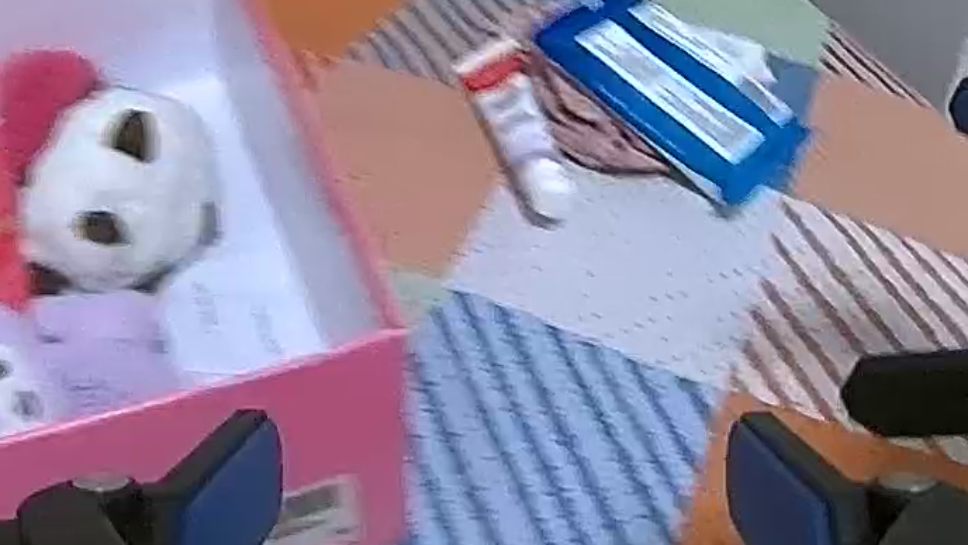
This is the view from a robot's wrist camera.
Query: Sweeping your gaze from the left side of the picture, which of the blue packet at 664,76 or the small white tube at 493,76 would you notice later?
Result: the blue packet
Query: Suppose the blue packet at 664,76 is pushed on its right side, camera view. Does it slide toward the small white tube at 493,76?
Result: yes
